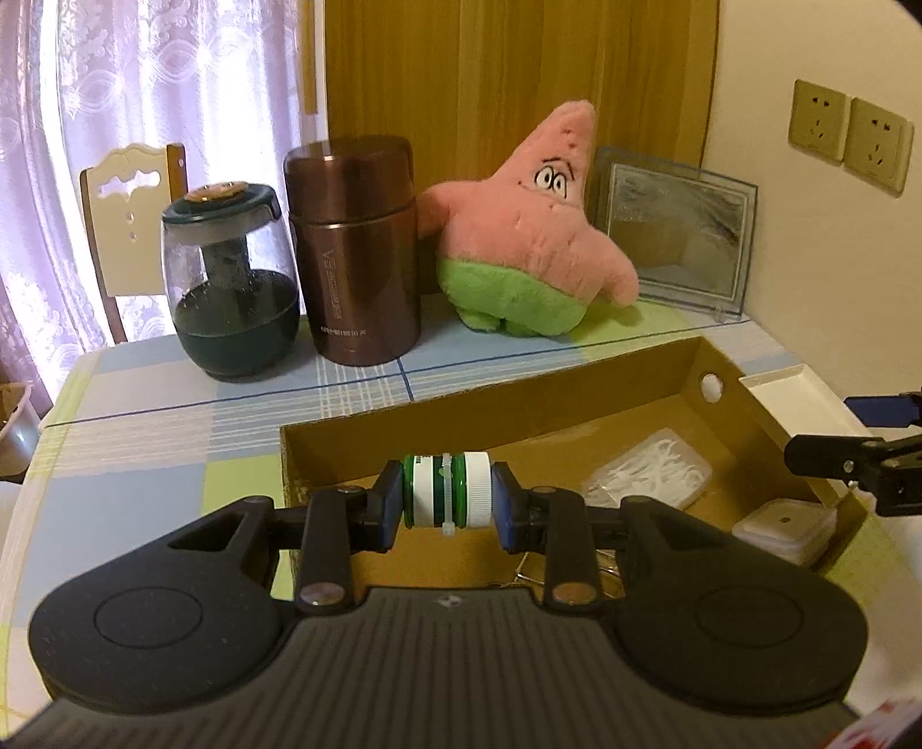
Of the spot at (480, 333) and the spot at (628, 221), the spot at (480, 333) is lower.
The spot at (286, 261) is 84 mm above the table.
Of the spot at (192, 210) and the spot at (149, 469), the spot at (192, 210) is higher.
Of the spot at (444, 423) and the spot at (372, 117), the spot at (372, 117) is higher.
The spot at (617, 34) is 321 mm above the table.
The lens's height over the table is 240 mm.
